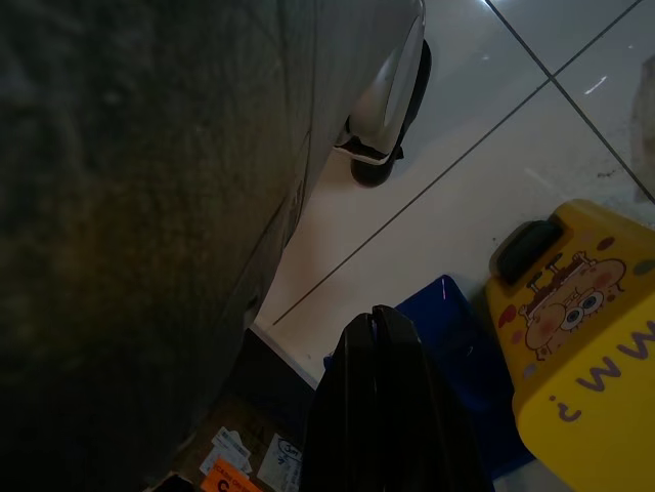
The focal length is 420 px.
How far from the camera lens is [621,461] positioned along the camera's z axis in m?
0.375

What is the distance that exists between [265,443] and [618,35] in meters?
0.796

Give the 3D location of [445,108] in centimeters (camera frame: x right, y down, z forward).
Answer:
(16.2, -18.1, 57.0)

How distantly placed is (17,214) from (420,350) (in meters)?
0.077

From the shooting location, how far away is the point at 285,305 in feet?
2.332

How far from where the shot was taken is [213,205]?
9.3cm

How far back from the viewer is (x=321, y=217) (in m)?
0.652

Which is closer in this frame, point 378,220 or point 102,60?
point 102,60

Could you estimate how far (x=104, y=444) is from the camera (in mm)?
80

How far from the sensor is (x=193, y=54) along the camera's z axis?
7.9 cm

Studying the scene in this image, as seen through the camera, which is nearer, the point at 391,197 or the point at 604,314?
the point at 604,314

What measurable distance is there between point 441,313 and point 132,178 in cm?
63.4

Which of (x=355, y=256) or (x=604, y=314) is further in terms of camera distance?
(x=355, y=256)

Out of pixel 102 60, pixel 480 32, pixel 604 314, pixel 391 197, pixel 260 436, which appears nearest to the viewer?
pixel 102 60

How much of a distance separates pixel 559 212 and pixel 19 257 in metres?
0.637

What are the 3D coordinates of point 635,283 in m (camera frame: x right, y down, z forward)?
(0.274, 0.039, 0.369)

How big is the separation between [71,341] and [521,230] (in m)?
0.627

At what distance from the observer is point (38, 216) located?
6.8 centimetres

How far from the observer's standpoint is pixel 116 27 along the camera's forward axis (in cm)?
6.9

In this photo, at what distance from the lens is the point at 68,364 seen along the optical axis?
0.239 feet

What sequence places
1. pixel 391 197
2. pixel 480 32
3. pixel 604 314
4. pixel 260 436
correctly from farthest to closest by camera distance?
pixel 260 436 → pixel 391 197 → pixel 480 32 → pixel 604 314

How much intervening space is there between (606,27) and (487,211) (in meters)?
0.264

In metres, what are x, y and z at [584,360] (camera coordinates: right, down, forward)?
(0.228, 0.107, 0.366)
